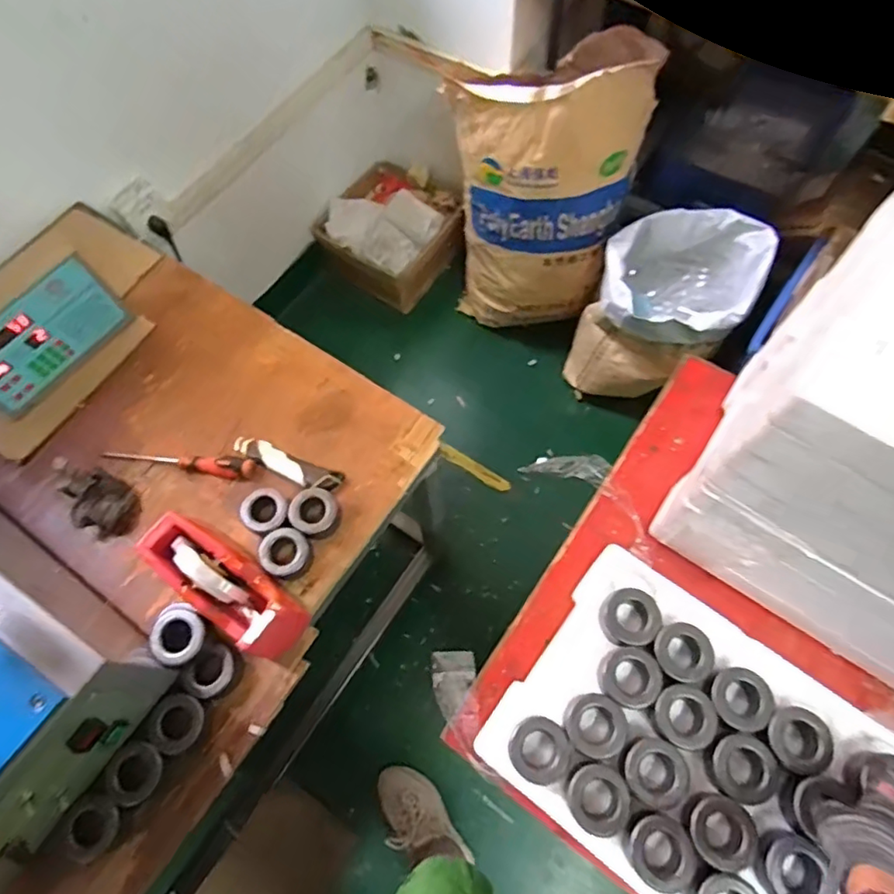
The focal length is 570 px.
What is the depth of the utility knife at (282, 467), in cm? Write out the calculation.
Opposite edges: (233, 443), (339, 487)
Real size across the line of sight ≈ 15.7 cm
Size in pixels = √((339 − 233)² + (487 − 443)²) = 115 px
Distance from the camera = focal length × real size / size in pixels = 570 × 15.7 / 115 = 77.8 cm
